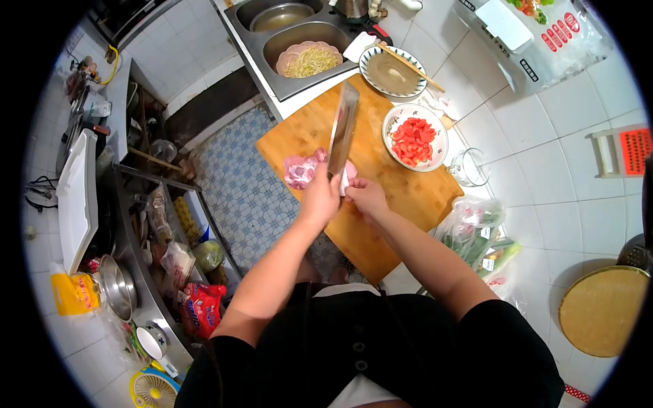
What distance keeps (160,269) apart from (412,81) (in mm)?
1243

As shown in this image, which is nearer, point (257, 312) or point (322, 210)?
point (257, 312)

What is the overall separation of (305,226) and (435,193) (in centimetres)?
36.6

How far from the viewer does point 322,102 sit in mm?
520

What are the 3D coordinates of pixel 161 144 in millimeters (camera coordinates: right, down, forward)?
(-1127, -377, 915)

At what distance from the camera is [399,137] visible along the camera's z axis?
1.678 feet

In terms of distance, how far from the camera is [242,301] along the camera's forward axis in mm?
274

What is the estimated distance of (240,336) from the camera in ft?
0.697

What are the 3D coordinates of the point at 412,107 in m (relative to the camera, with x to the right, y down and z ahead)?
(0.187, -0.257, 0.492)

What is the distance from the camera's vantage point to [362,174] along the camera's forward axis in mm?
511

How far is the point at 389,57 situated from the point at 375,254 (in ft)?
1.911

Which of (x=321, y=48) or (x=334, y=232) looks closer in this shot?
(x=334, y=232)

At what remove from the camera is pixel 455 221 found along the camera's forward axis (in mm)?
428

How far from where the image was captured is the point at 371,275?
50.6 cm

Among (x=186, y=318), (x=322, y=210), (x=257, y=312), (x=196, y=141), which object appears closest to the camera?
(x=257, y=312)

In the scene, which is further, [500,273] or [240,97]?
[240,97]

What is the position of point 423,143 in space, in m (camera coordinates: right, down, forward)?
(0.208, -0.153, 0.490)

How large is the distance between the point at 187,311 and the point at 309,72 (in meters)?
1.060

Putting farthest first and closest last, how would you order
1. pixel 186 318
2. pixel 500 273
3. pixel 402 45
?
pixel 186 318, pixel 402 45, pixel 500 273

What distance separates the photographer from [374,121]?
525 millimetres

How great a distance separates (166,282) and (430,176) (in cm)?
113.0

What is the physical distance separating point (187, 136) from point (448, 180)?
159.7 centimetres

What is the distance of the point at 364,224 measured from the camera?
0.515 m
